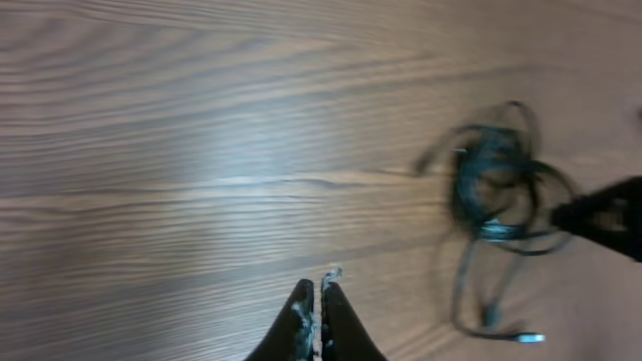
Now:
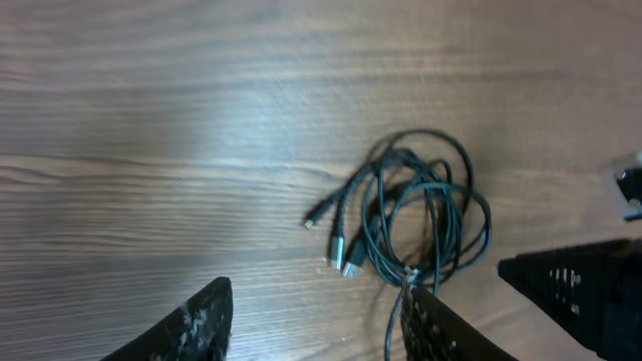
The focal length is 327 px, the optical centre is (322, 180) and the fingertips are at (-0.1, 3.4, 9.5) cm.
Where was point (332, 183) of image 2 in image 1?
[334, 190]
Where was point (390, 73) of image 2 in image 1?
[373, 82]
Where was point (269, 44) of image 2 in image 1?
[256, 69]
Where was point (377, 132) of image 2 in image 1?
[369, 138]
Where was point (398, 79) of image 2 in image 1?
[381, 87]
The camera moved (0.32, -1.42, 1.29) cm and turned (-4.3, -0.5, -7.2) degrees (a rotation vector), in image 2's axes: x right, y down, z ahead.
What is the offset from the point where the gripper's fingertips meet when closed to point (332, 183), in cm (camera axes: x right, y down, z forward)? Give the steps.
In image 1: (334, 190)
Lens distortion: small
Corrected for the turn = (334, 190) rotated by (4.3, 0.5, 7.2) degrees = (337, 167)
Shift in y = 167 − 183 = -16 px
Pixels from centre = 167 − 180 = -13 px
Depth = (focal length × move down − pixels from centre × move ahead) / shift = (327 × (-1.42) − (-13) × 1.29) / (-16) = (-464.34 − (-16.77)) / (-16) = -447.57 / (-16) = 28.0 cm
Right of the camera = (x − centre x) × depth / focal length = (332 − 322) × 28.0 / 327 = 0.9 cm
Down from the camera = (y − centre y) × depth / focal length = (183 − 180) × 28.0 / 327 = 0.3 cm
From the fingertips = (right, down, depth) − fingertips = (0.9, 0.3, 28.0) − (-0.1, 3.4, 9.5) = (1.0, -3.1, 18.5) cm
Between the fingers? no
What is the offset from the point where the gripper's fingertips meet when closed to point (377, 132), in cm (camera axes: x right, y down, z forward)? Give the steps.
In image 1: (369, 138)
Lens distortion: small
Corrected for the turn = (369, 138) rotated by (4.3, 0.5, 7.2) degrees = (379, 119)
Shift in y = 119 − 132 = -13 px
Pixels from centre = 119 − 180 = -61 px
Depth = (focal length × move down − pixels from centre × move ahead) / shift = (327 × (-1.42) − (-61) × 1.29) / (-13) = (-464.34 − (-78.69)) / (-13) = -385.65 / (-13) = 29.7 cm
Right of the camera = (x − centre x) × depth / focal length = (377 − 322) × 29.7 / 327 = 5.0 cm
Down from the camera = (y − centre y) × depth / focal length = (132 − 180) × 29.7 / 327 = -4.4 cm
From the fingertips = (right, down, depth) − fingertips = (5.0, -4.4, 29.7) − (-0.1, 3.4, 9.5) = (5.1, -7.8, 20.2) cm
Between the fingers? no
